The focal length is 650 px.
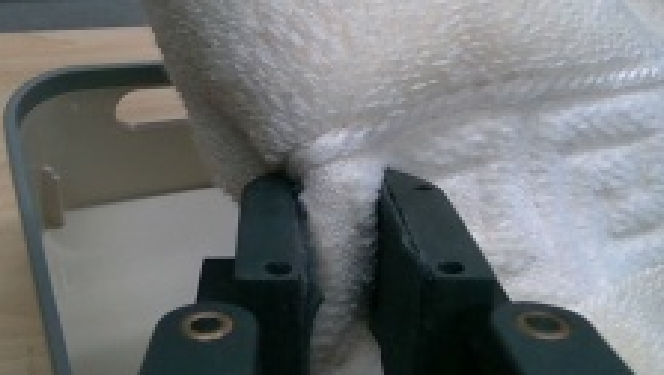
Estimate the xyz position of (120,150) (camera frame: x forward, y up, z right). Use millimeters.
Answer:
(331, 20, -111)

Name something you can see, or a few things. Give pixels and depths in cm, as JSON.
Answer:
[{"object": "towel", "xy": [474, 84], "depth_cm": 11.6}]

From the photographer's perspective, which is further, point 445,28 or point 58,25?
point 58,25

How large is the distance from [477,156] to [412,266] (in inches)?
1.74

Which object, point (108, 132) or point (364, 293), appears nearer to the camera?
point (364, 293)

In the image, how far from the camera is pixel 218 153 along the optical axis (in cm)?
10.9

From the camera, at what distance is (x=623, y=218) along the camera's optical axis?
5.31 inches

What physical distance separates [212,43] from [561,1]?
0.232 ft

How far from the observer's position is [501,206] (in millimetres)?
120

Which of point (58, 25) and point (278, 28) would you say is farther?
point (58, 25)

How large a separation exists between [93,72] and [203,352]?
0.265m

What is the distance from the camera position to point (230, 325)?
7.0cm

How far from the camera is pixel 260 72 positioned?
95 mm

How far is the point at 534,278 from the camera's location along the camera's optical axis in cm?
11.8

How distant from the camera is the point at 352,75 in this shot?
98 millimetres

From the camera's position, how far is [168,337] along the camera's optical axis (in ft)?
0.218

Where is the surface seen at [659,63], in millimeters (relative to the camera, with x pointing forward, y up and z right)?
(149, 27, 71)
